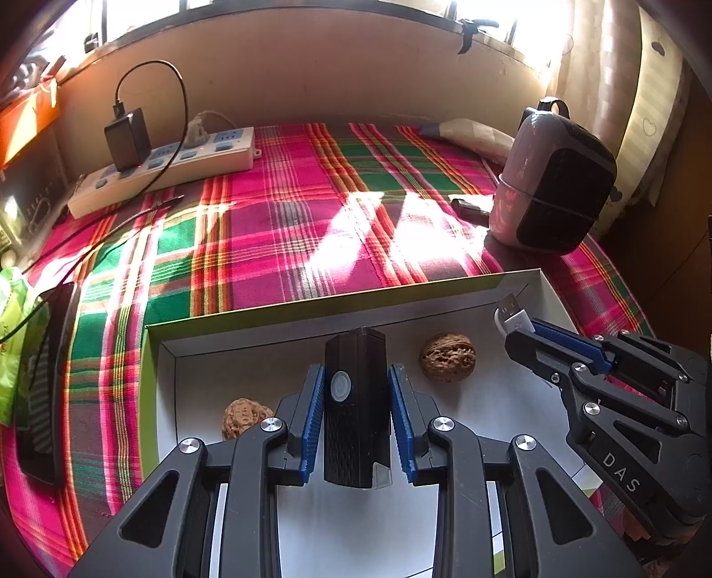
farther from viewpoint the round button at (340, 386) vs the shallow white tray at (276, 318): the shallow white tray
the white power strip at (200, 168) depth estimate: 226 mm
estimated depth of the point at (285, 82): 298 mm
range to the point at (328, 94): 332 mm
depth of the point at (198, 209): 203 mm
